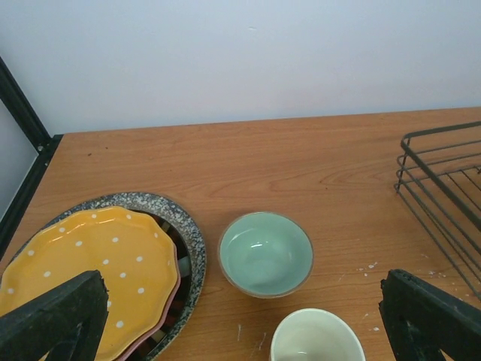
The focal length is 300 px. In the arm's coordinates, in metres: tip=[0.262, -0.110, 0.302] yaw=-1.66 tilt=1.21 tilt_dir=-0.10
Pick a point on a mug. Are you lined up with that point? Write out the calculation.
Mug: pixel (311, 334)
Going straight down, the gripper lands: below the picture
Gap right in the picture ≈ 0.075 m
Gap up in the picture ≈ 0.058 m
Picture right, in the arm's axes = (cos(yaw), sin(yaw)) = (cos(-1.66), sin(-1.66)) = (-0.089, -0.996)
Picture up, in the arm's axes = (-sin(yaw), cos(yaw)) = (0.996, -0.089)
Move = gap right · picture right + gap up · picture up = 0.075 · (-0.089, -0.996) + 0.058 · (0.996, -0.089) = (0.051, -0.080) m
Target = tip + move = (0.262, -0.110) + (0.051, -0.080) = (0.313, -0.190) m
Length of the move = √(0.051² + (-0.080)²) = 0.095 m
Lined up (within 0.02 m)? 0.095 ≥ 0.02, so no
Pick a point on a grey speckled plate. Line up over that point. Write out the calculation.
Grey speckled plate: pixel (169, 214)
Going straight down, the gripper lands: below the picture
Gap right in the picture ≈ -0.110 m
Gap up in the picture ≈ 0.248 m
Picture right, in the arm's axes = (cos(yaw), sin(yaw)) = (cos(-1.66), sin(-1.66)) = (-0.089, -0.996)
Picture up, in the arm's axes = (-sin(yaw), cos(yaw)) = (0.996, -0.089)
Move = gap right · picture right + gap up · picture up = -0.110 · (-0.089, -0.996) + 0.248 · (0.996, -0.089) = (0.257, 0.087) m
Target = tip + move = (0.262, -0.110) + (0.257, 0.087) = (0.519, -0.023) m
Length of the move = √(0.257² + 0.087²) = 0.271 m
Lined up to begin with (within 0.02 m)? 0.271 ≥ 0.02, so no
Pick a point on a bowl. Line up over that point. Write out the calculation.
Bowl: pixel (266, 253)
Going straight down, the gripper lands: below the picture
Gap right in the picture ≈ 0.039 m
Gap up in the picture ≈ 0.175 m
Picture right, in the arm's axes = (cos(yaw), sin(yaw)) = (cos(-1.66), sin(-1.66)) = (-0.089, -0.996)
Picture up, in the arm's axes = (-sin(yaw), cos(yaw)) = (0.996, -0.089)
Move = gap right · picture right + gap up · picture up = 0.039 · (-0.089, -0.996) + 0.175 · (0.996, -0.089) = (0.171, -0.054) m
Target = tip + move = (0.262, -0.110) + (0.171, -0.054) = (0.433, -0.164) m
Length of the move = √(0.171² + (-0.054)²) = 0.179 m
Lined up to begin with (within 0.02 m)? 0.179 ≥ 0.02, so no
